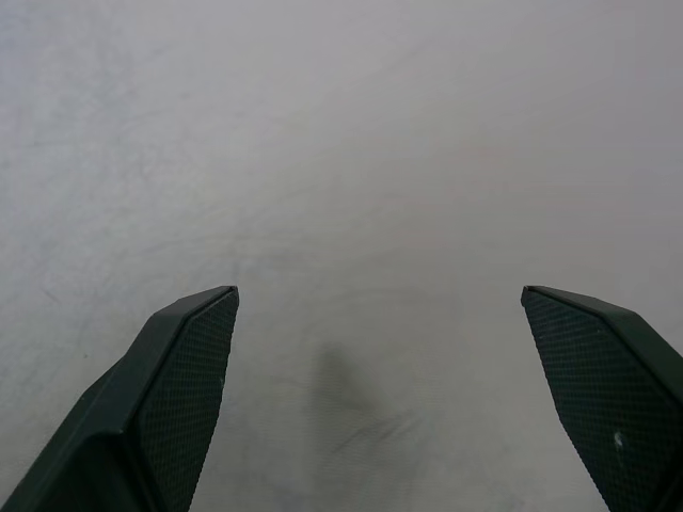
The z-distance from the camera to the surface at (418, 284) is 5.6 inches.
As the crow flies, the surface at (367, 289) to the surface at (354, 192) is 1.5 inches.
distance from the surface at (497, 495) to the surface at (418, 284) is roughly 2.6 inches
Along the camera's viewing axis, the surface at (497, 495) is 4.7 inches out.
